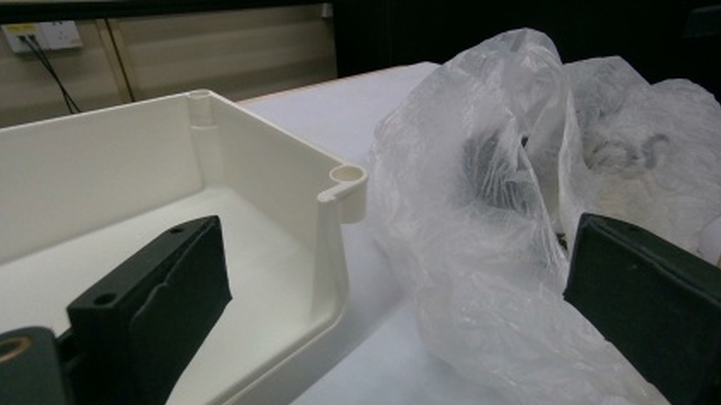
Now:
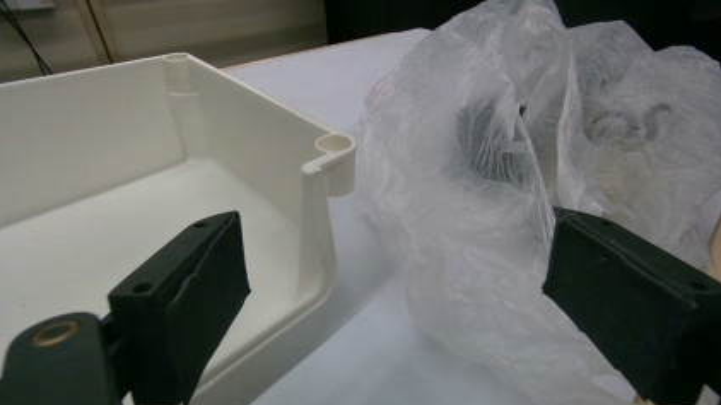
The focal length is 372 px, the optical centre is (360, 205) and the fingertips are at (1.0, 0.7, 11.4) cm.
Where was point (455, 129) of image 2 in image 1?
[461, 159]
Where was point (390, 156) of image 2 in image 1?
[399, 185]
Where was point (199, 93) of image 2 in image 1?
[218, 126]
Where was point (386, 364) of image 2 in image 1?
[399, 386]
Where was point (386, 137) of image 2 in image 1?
[396, 167]
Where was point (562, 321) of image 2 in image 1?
[567, 343]
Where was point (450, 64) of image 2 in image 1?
[455, 98]
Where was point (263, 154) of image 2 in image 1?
[279, 184]
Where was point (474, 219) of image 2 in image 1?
[480, 245]
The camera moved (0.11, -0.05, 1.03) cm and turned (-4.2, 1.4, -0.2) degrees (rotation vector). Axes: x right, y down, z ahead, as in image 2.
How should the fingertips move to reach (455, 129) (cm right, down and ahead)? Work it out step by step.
Same point in image 1: (461, 159)
Lens distortion: small
Corrected for the turn = (461, 159) rotated by (4.2, -1.4, 0.2) degrees = (453, 132)
Shift in y = 132 - 129 = 3 px, too small to triangulate
Estimated depth: about 20.8 cm
Right of the camera = (x - centre x) * depth / focal length = (455 - 360) * 20.8 / 372 = 5.3 cm
Down from the camera = (y - centre y) * depth / focal length = (129 - 205) * 20.8 / 372 = -4.2 cm
From the fingertips = (right, down, depth) - fingertips = (5.3, -4.2, 20.8) - (1.0, 0.7, 11.4) = (4.3, -4.9, 9.4) cm
If I closed now, would that point be between the fingertips? no
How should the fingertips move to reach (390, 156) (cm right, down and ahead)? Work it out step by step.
Same point in image 1: (399, 185)
Lens distortion: small
Corrected for the turn = (399, 185) rotated by (4.2, -1.4, 0.2) degrees = (390, 158)
Shift in y = 158 - 156 = 2 px, too small to triangulate
Estimated depth: about 20.6 cm
Right of the camera = (x - centre x) * depth / focal length = (390 - 360) * 20.6 / 372 = 1.7 cm
Down from the camera = (y - centre y) * depth / focal length = (156 - 205) * 20.6 / 372 = -2.7 cm
From the fingertips = (right, down, depth) - fingertips = (1.7, -2.7, 20.6) - (1.0, 0.7, 11.4) = (0.7, -3.4, 9.2) cm
If I closed now, would that point be between the fingertips? no
